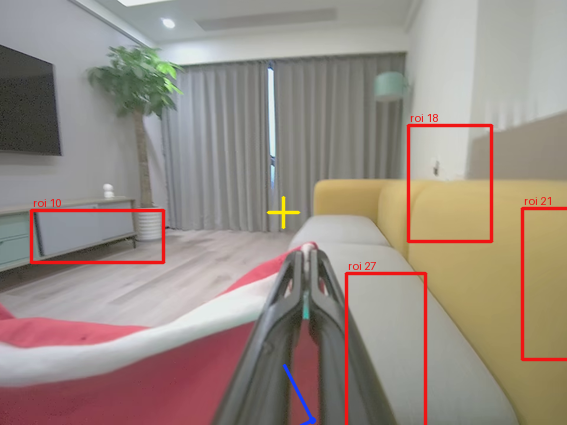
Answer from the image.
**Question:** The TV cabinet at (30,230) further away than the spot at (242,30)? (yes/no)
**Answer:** No

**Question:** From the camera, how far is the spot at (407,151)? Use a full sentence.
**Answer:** The range from the camera to the spot at (407,151) is 2.97 metres.

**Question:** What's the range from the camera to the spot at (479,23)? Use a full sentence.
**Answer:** The distance from the camera to the spot at (479,23) is 1.41 metres.

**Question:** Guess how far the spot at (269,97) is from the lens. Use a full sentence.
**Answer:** In camera coordinates, the spot at (269,97) has a depth of 3.54 metres.

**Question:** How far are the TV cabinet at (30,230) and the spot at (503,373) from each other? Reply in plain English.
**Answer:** Straight-line distance, the TV cabinet at (30,230) to the spot at (503,373): 2.50 metres.

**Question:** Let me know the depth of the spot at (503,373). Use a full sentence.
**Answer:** Looking through the camera, the spot at (503,373) is about 0.47 metres away.

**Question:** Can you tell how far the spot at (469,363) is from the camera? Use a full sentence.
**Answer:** The camera depth at the spot at (469,363) is 0.49 metres.

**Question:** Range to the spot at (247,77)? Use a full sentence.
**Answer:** The spot at (247,77) sits 3.56 metres from the camera.

